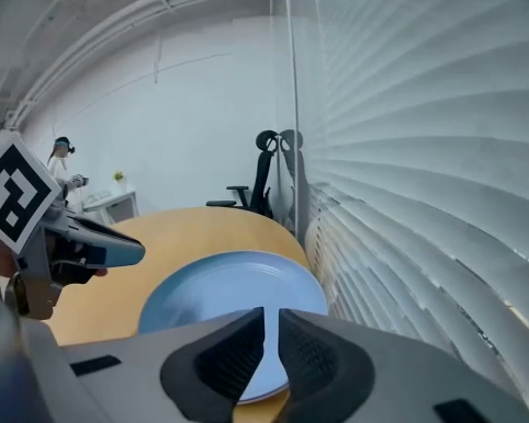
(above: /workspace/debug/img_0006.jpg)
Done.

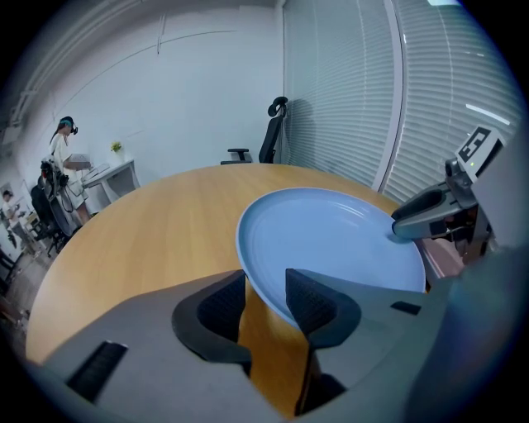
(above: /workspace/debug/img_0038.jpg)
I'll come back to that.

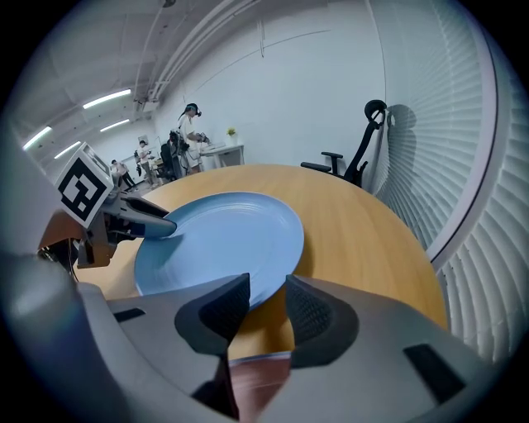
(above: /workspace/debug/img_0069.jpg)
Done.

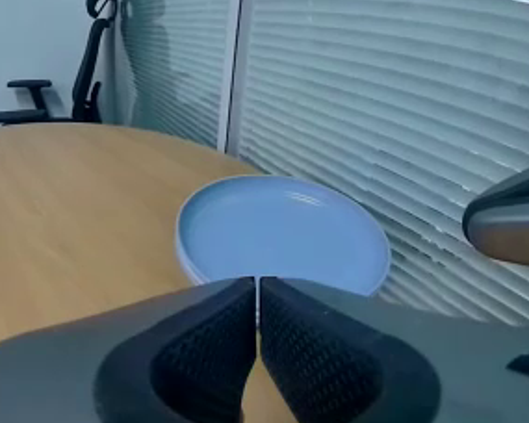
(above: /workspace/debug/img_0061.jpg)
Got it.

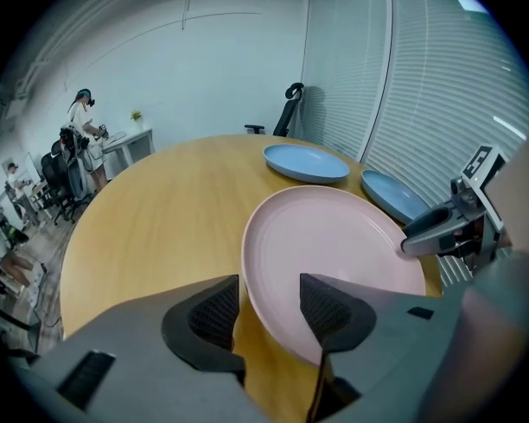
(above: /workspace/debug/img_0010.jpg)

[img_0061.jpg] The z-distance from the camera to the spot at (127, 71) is 118.1 cm.
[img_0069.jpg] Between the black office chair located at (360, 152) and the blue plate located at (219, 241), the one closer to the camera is the blue plate.
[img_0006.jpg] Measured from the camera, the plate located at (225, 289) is 26.9 cm away.
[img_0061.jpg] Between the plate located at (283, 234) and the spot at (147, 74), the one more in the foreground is the plate located at (283, 234).
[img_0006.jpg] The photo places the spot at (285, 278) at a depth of 27.4 cm.
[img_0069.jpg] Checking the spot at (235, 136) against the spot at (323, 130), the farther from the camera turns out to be the spot at (235, 136).
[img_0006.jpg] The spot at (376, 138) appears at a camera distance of 15.0 cm.
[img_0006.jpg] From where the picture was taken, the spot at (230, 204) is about 130.6 cm away.
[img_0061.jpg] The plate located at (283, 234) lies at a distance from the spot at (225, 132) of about 34.5 cm.
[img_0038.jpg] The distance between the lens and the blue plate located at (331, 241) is 14.7 cm.
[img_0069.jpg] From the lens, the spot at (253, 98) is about 142.4 cm away.
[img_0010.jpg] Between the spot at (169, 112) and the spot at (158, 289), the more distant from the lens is the spot at (169, 112).
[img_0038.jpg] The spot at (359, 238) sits 14.5 cm from the camera.
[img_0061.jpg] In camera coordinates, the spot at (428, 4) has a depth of 27.4 cm.
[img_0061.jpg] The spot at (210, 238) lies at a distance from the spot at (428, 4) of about 42.3 cm.
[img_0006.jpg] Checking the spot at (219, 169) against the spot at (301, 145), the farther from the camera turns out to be the spot at (219, 169).
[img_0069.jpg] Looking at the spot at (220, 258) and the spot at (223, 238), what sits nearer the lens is the spot at (220, 258).
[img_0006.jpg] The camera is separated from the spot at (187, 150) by 178.8 cm.
